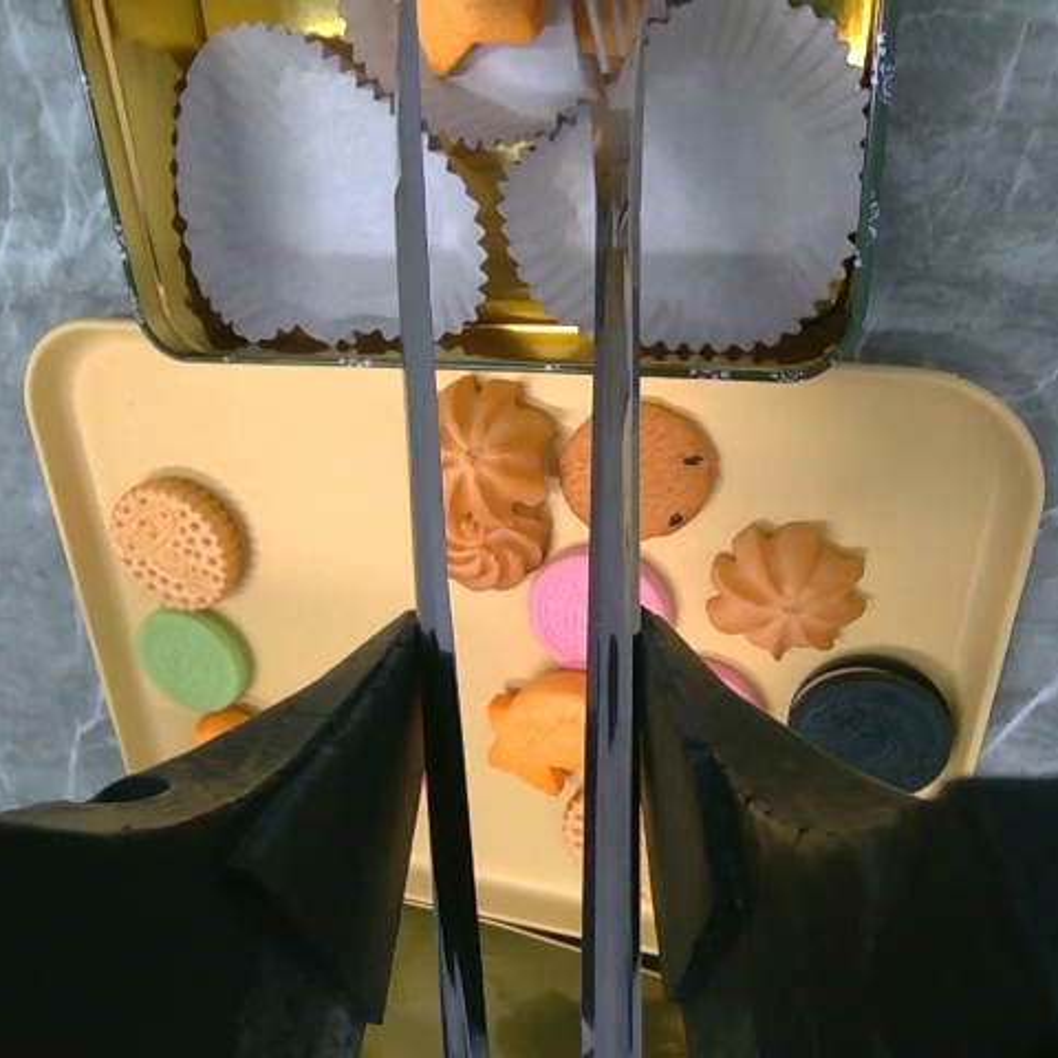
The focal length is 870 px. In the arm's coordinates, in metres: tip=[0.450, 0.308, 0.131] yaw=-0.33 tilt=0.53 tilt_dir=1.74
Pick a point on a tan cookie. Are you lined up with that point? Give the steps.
Tan cookie: at (175, 534)
Spot straight below the gripper: (643, 449)
Error right in the picture ≈ -0.157 m
Error up in the picture ≈ -0.043 m
Picture right, in the arm's axes = (cos(yaw), sin(yaw)) = (cos(-0.33), sin(-0.33)) = (0.946, -0.324)
Picture up, in the arm's axes = (-sin(yaw), cos(yaw)) = (0.324, 0.946)
Move = error right · picture right + error up · picture up = -0.157 · (0.946, -0.324) + (-0.043) · (0.324, 0.946) = (-0.162, 0.010) m
New position = tip + move = (0.450, 0.308) + (-0.162, 0.010) = (0.288, 0.318) m
Distance to move = √((-0.162)² + 0.010²) = 0.162 m
Lined up (within 0.02 m)? 0.162 ≥ 0.02, so no
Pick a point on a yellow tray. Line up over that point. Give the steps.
Yellow tray: at (920, 472)
Spot straight below the gripper: (643, 449)
Error right in the picture ≈ 0.072 m
Error up in the picture ≈ -0.003 m
Picture right, in the arm's axes = (cos(yaw), sin(yaw)) = (cos(-0.33), sin(-0.33)) = (0.946, -0.324)
Picture up, in the arm's axes = (-sin(yaw), cos(yaw)) = (0.324, 0.946)
Move = error right · picture right + error up · picture up = 0.072 · (0.946, -0.324) + (-0.003) · (0.324, 0.946) = (0.067, -0.026) m
New position = tip + move = (0.450, 0.308) + (0.067, -0.026) = (0.517, 0.282) m
Distance to move = √(0.067² + (-0.026)²) = 0.072 m
Lined up to begin with (within 0.02 m)? 0.072 ≥ 0.02, so no
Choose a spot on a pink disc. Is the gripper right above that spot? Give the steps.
Pink disc: at (560, 585)
Spot straight below the gripper: (643, 449)
Error right in the picture ≈ -0.025 m
Error up in the picture ≈ -0.048 m
Picture right, in the arm's axes = (cos(yaw), sin(yaw)) = (cos(-0.33), sin(-0.33)) = (0.946, -0.324)
Picture up, in the arm's axes = (-sin(yaw), cos(yaw)) = (0.324, 0.946)
Move = error right · picture right + error up · picture up = -0.025 · (0.946, -0.324) + (-0.048) · (0.324, 0.946) = (-0.039, -0.037) m
New position = tip + move = (0.450, 0.308) + (-0.039, -0.037) = (0.411, 0.271) m
Distance to move = √((-0.039)² + (-0.037)²) = 0.054 m
Lined up (within 0.02 m)? 0.054 ≥ 0.02, so no
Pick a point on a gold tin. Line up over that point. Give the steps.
Gold tin: at (135, 45)
Spot straight below the gripper: (643, 449)
Error right in the picture ≈ -0.119 m
Error up in the picture ≈ 0.099 m
Picture right, in the arm's axes = (cos(yaw), sin(yaw)) = (cos(-0.33), sin(-0.33)) = (0.946, -0.324)
Picture up, in the arm's axes = (-sin(yaw), cos(yaw)) = (0.324, 0.946)
Move = error right · picture right + error up · picture up = -0.119 · (0.946, -0.324) + 0.099 · (0.324, 0.946) = (-0.080, 0.132) m
New position = tip + move = (0.450, 0.308) + (-0.080, 0.132) = (0.370, 0.440) m
Distance to move = √((-0.080)² + 0.132²) = 0.154 m
Lined up to begin with (within 0.02 m)? 0.154 ≥ 0.02, so no
